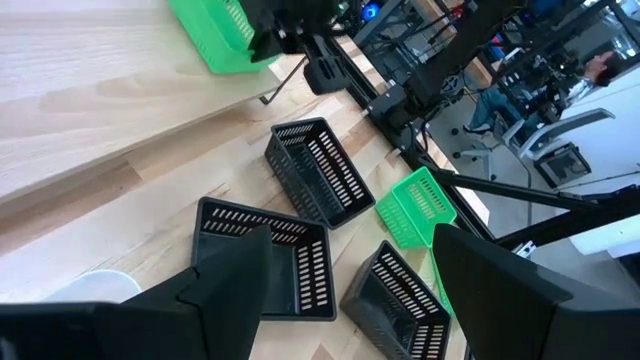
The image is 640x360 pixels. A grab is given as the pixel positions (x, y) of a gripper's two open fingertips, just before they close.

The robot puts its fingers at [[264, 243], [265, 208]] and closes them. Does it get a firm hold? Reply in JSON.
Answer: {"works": true}

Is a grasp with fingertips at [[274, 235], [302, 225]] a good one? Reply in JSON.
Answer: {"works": false, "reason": "finger_hits_object"}

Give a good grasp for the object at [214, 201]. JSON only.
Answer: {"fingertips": [[274, 208], [275, 249]]}

